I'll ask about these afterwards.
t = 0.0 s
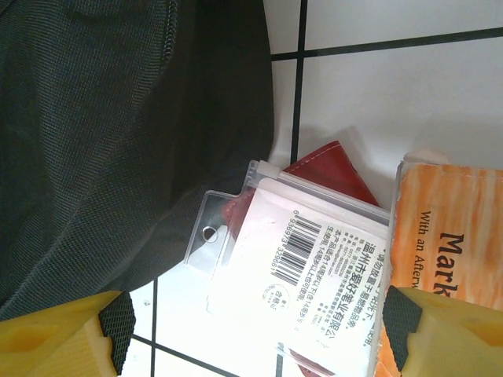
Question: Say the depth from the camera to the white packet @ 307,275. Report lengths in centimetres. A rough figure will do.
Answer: 15

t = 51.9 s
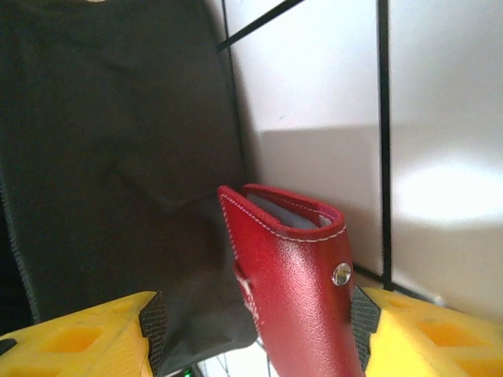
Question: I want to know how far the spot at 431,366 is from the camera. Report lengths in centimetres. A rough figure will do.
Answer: 5

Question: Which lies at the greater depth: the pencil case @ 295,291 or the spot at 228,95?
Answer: spot at 228,95

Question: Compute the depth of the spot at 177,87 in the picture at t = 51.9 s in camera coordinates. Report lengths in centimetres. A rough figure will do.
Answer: 17

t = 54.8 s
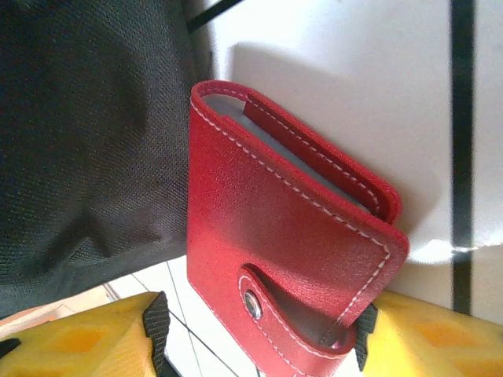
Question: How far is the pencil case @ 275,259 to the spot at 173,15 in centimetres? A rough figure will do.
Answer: 9

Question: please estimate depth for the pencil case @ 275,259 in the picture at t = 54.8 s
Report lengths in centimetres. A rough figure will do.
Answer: 9

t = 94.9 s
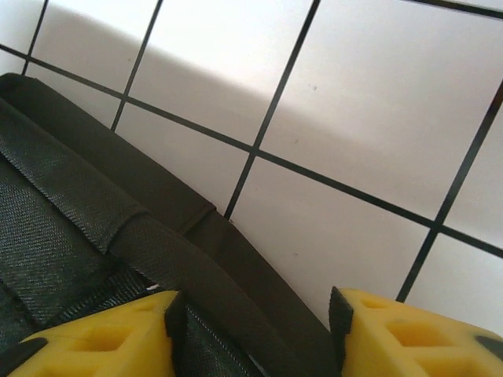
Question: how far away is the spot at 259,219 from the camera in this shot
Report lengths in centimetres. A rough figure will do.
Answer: 17

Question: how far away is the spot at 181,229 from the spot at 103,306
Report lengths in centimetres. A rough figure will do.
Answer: 6

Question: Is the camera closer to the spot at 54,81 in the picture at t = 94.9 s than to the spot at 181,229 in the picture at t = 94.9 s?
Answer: No.

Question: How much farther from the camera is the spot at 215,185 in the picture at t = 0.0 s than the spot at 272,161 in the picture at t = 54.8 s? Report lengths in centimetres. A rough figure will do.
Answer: 10

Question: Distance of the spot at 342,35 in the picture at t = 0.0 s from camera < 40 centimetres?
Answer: Yes.

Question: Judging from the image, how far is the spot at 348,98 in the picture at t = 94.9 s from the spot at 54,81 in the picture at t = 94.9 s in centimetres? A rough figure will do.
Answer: 21

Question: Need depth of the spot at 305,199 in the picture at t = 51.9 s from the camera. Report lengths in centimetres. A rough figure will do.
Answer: 12

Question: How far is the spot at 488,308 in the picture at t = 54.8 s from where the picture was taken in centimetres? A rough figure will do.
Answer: 7

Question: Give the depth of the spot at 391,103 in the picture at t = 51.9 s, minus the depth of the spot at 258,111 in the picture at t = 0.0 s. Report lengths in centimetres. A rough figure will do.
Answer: -9

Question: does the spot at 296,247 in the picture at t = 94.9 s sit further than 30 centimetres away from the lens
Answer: No.

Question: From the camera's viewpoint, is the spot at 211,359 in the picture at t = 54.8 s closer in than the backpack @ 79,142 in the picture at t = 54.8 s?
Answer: No.

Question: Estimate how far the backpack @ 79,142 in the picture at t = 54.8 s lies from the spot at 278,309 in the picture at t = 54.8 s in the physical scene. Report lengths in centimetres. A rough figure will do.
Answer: 8

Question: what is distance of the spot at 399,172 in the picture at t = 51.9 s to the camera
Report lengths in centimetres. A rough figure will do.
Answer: 9

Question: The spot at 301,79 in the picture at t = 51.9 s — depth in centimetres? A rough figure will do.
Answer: 12

